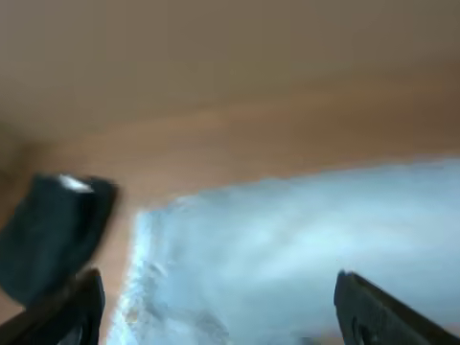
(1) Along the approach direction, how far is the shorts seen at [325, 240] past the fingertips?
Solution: Around 26.2 centimetres forward.
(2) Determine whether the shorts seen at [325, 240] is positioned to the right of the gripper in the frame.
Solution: yep
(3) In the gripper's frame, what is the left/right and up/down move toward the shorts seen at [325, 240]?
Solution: Go 12.8 centimetres right and 17.9 centimetres down.
